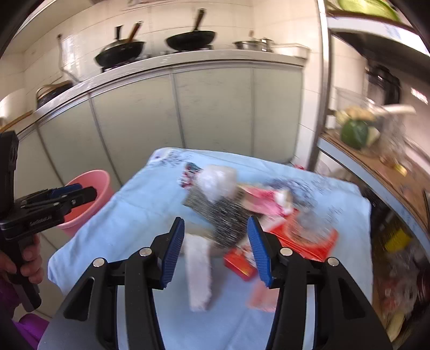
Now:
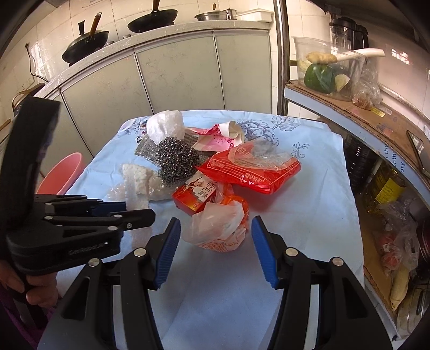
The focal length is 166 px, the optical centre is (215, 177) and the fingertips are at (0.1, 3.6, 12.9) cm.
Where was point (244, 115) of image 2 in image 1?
[286, 171]
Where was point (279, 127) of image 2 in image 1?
[319, 189]
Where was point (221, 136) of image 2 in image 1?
[272, 200]
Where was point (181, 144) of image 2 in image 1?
[236, 207]
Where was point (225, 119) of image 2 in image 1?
[269, 173]
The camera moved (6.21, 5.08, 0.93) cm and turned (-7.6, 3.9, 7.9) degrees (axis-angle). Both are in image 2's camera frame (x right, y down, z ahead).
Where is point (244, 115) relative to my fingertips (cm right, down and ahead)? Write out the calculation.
In image 1: (286, 171)
Lens distortion: too large to triangulate
Depth by eye ~ 32.4 cm
Right of the camera ~ 6.0 cm
Down from the camera ~ -12.8 cm
Offset = (right, down, depth) - fingertips = (6.0, -12.8, 32.4) - (0.1, 3.6, 12.9) = (5.9, -16.4, 19.5) cm
Between the fingers? no
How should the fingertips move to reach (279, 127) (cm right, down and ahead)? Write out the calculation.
In image 1: (319, 189)
Lens distortion: too large to triangulate
Depth by eye ~ 27.5 cm
Right of the camera ~ 11.6 cm
Down from the camera ~ -9.0 cm
Offset = (right, down, depth) - fingertips = (11.6, -9.0, 27.5) - (0.1, 3.6, 12.9) = (11.5, -12.6, 14.6) cm
Between the fingers? no
